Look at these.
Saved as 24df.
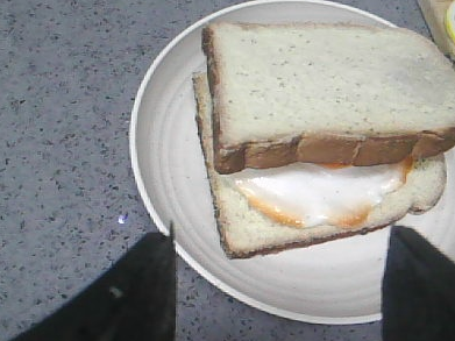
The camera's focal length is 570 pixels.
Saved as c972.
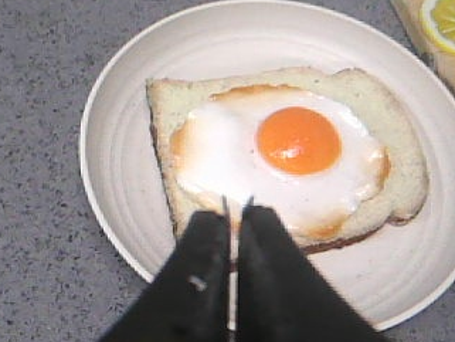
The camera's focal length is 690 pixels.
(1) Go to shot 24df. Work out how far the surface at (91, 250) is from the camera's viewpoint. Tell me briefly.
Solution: Depth: 11.4 inches.
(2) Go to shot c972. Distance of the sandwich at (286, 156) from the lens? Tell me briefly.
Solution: It's about 13.2 inches away.
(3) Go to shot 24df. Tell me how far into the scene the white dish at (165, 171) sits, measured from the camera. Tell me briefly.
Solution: About 12.0 inches from the camera.
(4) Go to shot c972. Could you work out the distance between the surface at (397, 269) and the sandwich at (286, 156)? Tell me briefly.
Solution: Approximately 2.9 inches.
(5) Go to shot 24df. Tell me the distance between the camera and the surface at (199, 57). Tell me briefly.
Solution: Looks like 13.2 inches.
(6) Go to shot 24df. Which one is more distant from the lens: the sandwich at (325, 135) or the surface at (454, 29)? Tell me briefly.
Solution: The farther one is the surface at (454, 29).
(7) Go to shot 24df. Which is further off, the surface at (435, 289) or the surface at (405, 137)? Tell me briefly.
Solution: Probably the surface at (405, 137).
